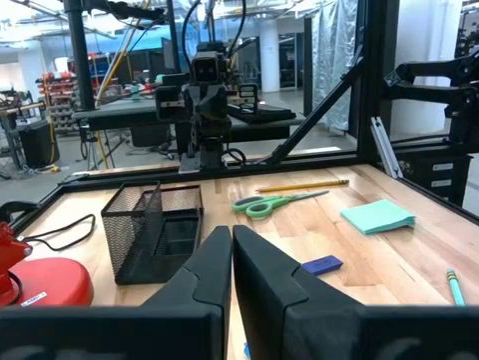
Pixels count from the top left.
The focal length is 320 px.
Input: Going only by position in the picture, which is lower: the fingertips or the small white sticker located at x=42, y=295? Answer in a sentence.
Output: In the picture, the small white sticker located at x=42, y=295 appears lower than the fingertips.
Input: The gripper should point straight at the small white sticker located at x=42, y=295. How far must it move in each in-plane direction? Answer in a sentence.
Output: Aiming the tool tip at the small white sticker located at x=42, y=295 without moving forward requires 6.8 inches left and 6.5 inches down.
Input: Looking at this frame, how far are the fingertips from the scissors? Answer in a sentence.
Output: Right now, the scissors are 15.3 inches from the gripper tips.
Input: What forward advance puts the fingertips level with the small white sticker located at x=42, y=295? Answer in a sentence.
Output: The forward offset of the small white sticker located at x=42, y=295 from the gripper's fingertips along the approach axis is 6.8 inches.
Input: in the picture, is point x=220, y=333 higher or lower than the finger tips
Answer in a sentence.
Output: In the picture, point x=220, y=333 appears lower than the finger tips.
